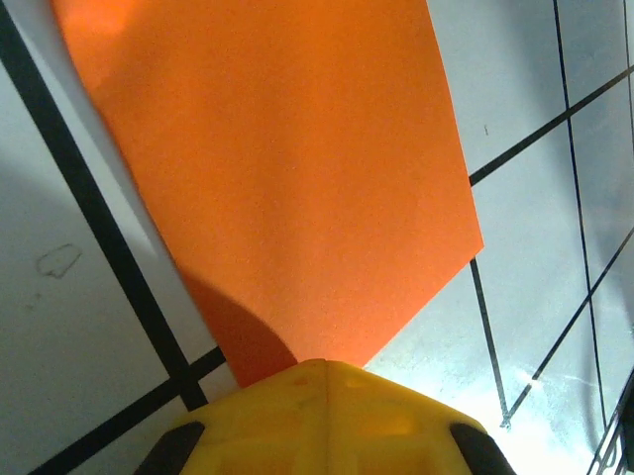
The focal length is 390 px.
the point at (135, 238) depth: 6.9 centimeters
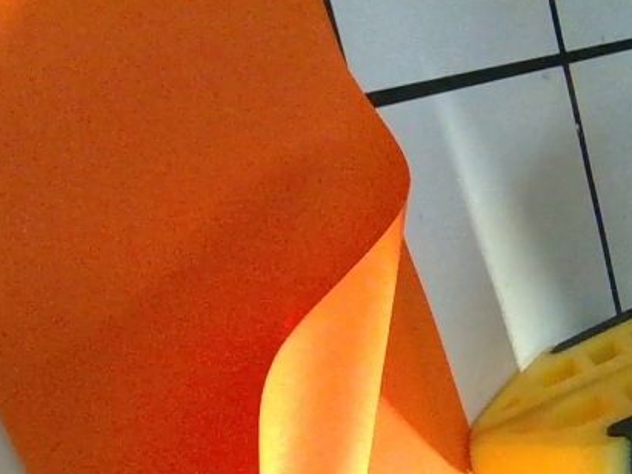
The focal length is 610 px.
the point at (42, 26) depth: 9.8 centimeters
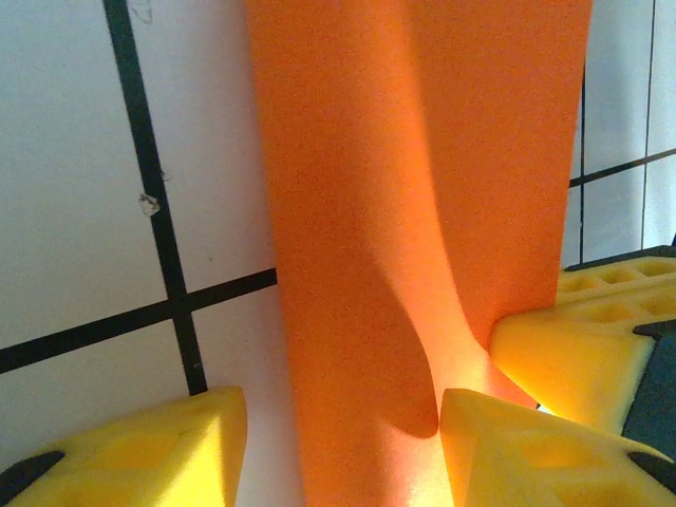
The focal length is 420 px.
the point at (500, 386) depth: 12.7 centimeters
